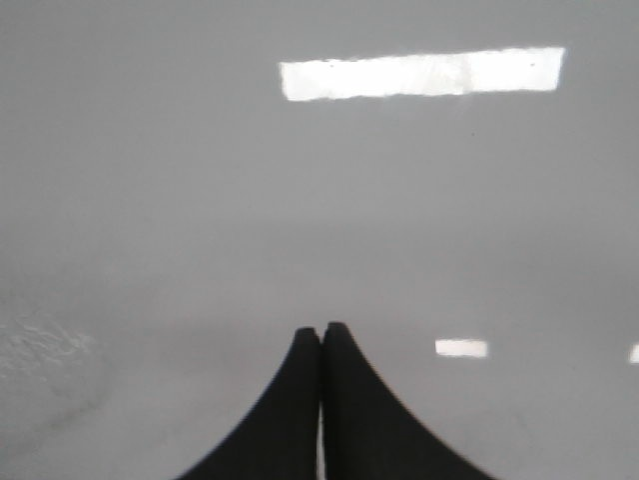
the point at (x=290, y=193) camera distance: 32 cm
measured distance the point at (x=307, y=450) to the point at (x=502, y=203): 27 cm
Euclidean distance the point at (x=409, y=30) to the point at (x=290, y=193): 13 cm
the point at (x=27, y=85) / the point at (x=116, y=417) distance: 23 cm
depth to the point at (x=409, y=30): 32 cm
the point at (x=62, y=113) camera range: 34 cm
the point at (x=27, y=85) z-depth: 34 cm
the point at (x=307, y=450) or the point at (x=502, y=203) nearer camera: the point at (x=307, y=450)
